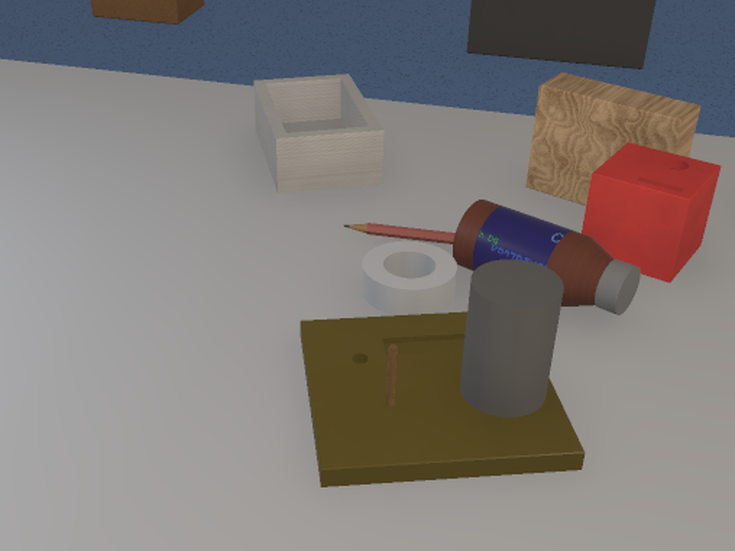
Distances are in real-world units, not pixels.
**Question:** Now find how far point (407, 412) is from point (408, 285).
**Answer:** roughly 10.8 centimeters

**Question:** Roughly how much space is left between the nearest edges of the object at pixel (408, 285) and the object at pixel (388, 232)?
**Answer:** roughly 3.3 centimeters

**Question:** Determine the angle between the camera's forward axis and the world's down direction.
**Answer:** roughly 58 deg

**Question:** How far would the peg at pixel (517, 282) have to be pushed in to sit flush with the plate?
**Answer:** roughly 6.5 centimeters

